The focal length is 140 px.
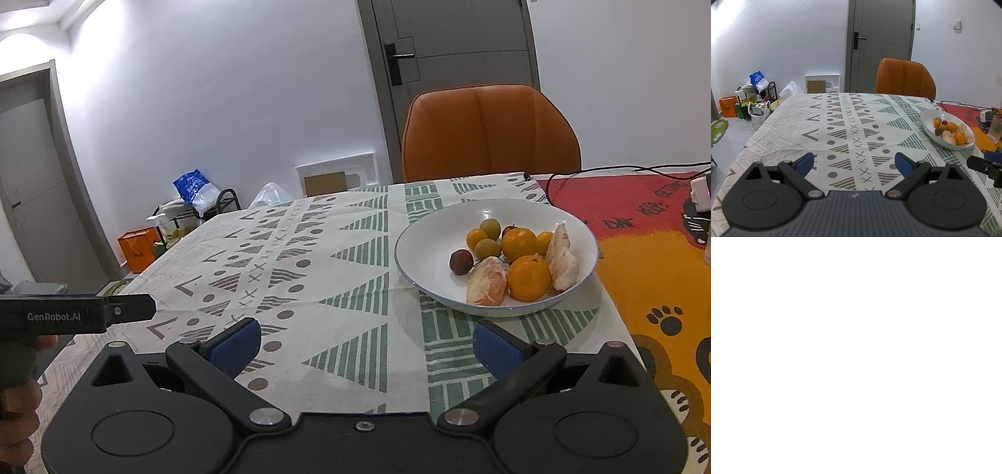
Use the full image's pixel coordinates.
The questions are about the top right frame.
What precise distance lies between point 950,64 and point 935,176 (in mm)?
1306

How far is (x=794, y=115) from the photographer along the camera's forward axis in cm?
41.3

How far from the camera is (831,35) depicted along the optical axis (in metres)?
1.41

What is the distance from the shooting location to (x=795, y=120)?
38.8 centimetres

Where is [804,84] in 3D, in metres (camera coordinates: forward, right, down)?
(1.702, -0.689, -0.506)

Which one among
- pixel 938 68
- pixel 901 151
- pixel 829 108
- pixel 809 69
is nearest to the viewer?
pixel 901 151

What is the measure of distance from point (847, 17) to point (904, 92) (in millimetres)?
1230

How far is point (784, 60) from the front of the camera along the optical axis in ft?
4.88

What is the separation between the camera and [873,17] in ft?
4.34

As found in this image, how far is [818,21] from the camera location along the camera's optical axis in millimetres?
1286

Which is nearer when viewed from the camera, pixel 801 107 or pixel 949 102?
pixel 801 107

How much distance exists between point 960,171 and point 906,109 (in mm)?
439

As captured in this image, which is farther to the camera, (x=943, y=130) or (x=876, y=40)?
(x=876, y=40)

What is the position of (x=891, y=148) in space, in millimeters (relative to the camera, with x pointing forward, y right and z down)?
(314, 87, 63)

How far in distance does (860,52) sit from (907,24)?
0.79 m

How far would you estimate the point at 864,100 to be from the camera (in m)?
0.54

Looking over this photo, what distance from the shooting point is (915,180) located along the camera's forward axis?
69mm
